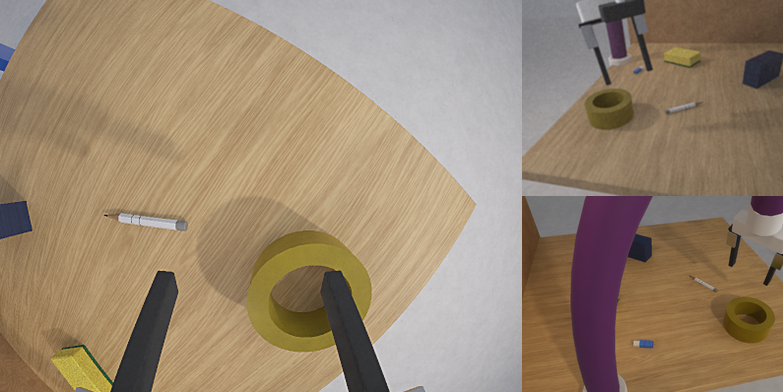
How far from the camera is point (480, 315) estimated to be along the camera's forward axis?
0.86 m

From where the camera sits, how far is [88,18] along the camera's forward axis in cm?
23.9

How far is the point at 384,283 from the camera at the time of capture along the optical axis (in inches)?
10.01

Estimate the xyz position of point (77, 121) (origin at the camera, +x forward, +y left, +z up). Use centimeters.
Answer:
(25.4, 23.1, 9.1)

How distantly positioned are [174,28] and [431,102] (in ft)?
3.13

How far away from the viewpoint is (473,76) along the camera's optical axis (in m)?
0.76

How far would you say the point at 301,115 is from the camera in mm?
242

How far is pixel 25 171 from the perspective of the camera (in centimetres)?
26.5

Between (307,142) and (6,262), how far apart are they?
0.54 meters

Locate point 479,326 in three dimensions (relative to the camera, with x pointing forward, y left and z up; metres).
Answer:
(0.868, -1.136, -0.694)

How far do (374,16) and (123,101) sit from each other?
1.00m

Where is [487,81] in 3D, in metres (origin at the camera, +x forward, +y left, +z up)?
(0.757, -1.040, 0.500)

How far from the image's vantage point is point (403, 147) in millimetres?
239

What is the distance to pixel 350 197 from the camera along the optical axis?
0.25 meters

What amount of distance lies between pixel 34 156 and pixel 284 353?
0.43 metres

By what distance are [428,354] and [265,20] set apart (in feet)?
5.39

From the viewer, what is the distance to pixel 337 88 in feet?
0.78

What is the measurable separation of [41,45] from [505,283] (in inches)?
73.12
